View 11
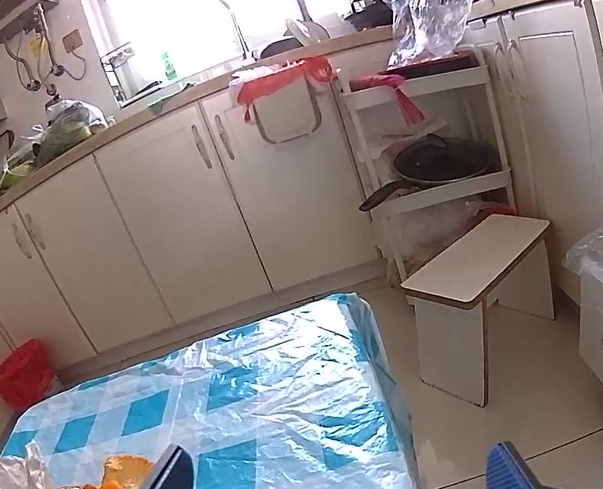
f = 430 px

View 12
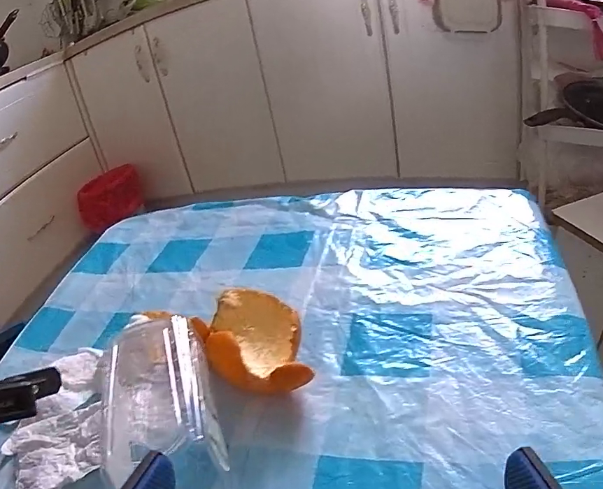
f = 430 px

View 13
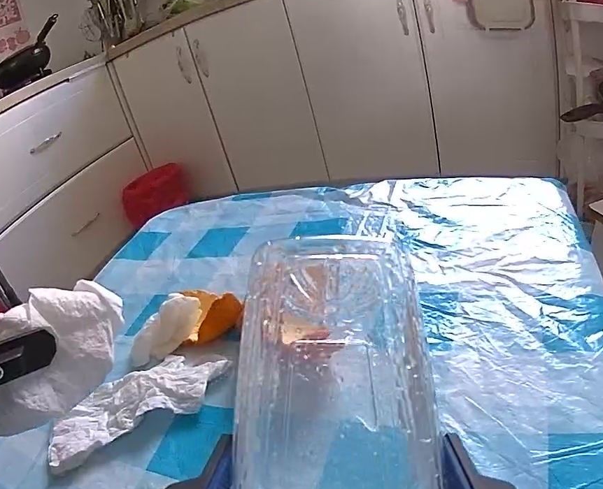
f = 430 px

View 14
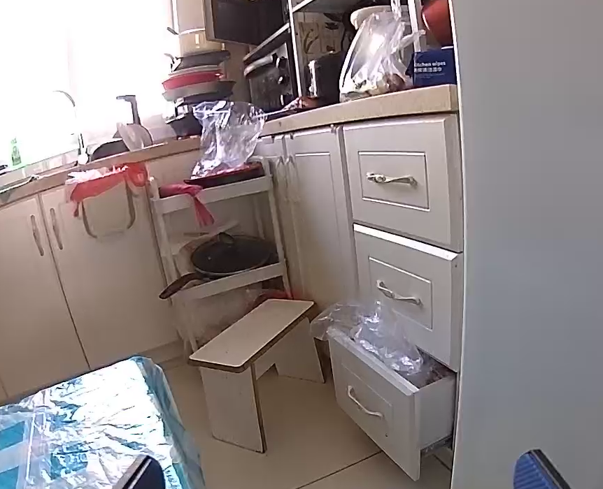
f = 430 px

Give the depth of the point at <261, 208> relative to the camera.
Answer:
146 cm.
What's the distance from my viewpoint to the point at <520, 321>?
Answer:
37 cm.
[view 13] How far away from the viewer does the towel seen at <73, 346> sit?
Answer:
18 cm.
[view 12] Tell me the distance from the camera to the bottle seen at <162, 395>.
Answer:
18 cm.
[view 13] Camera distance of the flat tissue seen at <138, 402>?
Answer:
25 cm.
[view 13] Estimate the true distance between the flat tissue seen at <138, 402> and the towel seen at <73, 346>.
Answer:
9 cm.
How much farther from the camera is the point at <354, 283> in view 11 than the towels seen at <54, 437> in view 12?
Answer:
114 cm.
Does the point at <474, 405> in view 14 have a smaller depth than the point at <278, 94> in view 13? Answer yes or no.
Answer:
Yes.
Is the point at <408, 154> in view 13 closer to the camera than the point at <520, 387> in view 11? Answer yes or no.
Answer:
No.
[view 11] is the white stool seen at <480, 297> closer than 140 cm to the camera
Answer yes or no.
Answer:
Yes.
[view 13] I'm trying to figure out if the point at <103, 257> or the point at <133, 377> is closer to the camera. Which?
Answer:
The point at <133, 377>.
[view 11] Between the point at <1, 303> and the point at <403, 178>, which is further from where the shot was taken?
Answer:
The point at <1, 303>.
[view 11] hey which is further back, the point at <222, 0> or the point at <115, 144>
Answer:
The point at <222, 0>.
